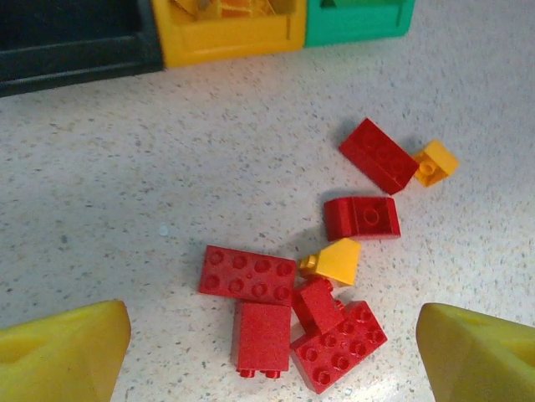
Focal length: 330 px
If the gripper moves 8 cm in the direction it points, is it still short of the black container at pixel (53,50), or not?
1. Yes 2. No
1. Yes
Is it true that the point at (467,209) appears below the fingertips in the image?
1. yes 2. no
2. no
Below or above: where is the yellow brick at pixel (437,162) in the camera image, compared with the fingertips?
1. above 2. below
1. above
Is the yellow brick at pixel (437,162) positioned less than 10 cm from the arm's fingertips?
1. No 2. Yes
1. No
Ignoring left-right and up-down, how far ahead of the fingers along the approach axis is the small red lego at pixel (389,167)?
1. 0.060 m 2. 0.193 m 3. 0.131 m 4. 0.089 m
2. 0.193 m
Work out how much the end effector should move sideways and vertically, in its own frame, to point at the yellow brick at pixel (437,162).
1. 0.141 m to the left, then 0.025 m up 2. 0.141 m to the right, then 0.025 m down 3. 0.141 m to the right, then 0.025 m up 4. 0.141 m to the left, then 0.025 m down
2. 0.141 m to the right, then 0.025 m down
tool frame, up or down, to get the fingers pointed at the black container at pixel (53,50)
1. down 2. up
2. up
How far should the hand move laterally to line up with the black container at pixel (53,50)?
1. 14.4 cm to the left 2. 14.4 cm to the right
1. 14.4 cm to the left
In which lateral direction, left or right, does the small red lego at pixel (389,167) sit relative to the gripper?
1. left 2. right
2. right
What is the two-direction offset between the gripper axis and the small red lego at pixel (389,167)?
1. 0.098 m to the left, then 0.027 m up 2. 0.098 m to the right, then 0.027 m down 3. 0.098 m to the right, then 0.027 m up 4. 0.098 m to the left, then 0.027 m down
2. 0.098 m to the right, then 0.027 m down
